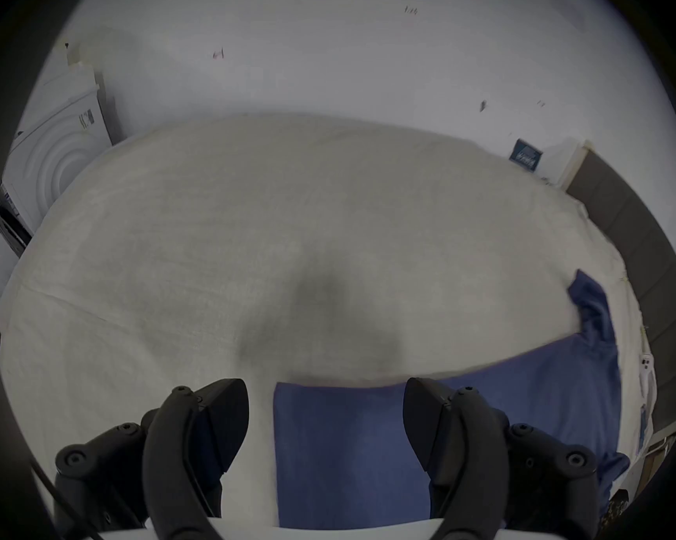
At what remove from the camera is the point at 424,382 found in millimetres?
96

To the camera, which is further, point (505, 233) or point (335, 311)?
point (505, 233)

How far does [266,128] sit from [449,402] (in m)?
0.634

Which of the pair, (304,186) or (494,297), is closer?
(494,297)

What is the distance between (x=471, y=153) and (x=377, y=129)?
313 millimetres

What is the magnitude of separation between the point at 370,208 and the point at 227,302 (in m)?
0.211

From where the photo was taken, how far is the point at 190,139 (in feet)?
1.446

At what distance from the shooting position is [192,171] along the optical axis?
0.325 m

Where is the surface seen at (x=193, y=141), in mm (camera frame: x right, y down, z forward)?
(-360, -335, 428)

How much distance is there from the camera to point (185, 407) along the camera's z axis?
57 mm

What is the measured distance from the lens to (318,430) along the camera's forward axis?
0.133 m

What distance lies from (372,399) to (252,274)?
157mm

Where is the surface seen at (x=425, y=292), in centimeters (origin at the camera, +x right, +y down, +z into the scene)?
(9.1, 2.2, 21.8)

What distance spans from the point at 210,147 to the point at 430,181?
0.465 meters

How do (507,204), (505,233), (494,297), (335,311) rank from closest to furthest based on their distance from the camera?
(335,311) < (494,297) < (505,233) < (507,204)

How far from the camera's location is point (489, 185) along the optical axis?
0.428 metres

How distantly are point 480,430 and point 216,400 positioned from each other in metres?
0.100

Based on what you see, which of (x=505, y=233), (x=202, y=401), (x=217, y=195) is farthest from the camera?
(x=505, y=233)

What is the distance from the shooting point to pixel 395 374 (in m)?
0.166

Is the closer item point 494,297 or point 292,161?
point 494,297

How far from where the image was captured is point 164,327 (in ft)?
0.532

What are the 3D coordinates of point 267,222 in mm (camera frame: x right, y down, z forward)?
(-84, -58, 253)

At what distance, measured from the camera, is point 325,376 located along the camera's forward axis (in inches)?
6.30
